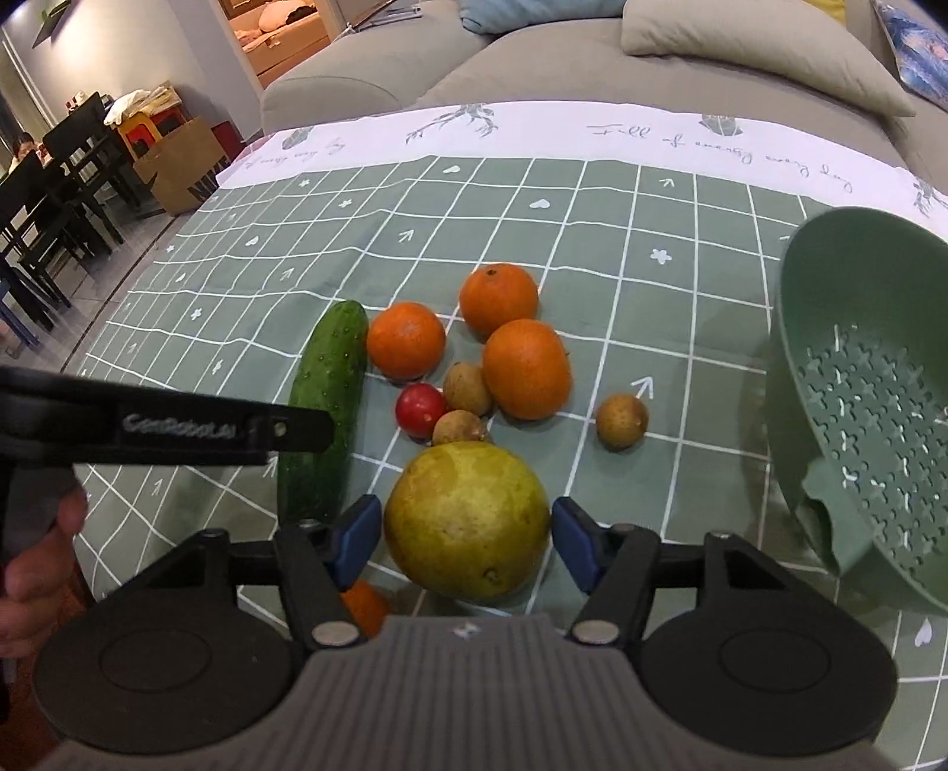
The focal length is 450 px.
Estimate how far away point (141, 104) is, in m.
1.307
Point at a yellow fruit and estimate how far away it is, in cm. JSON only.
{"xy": [468, 509], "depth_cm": 14.3}
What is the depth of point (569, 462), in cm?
20.5
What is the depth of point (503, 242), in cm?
29.8
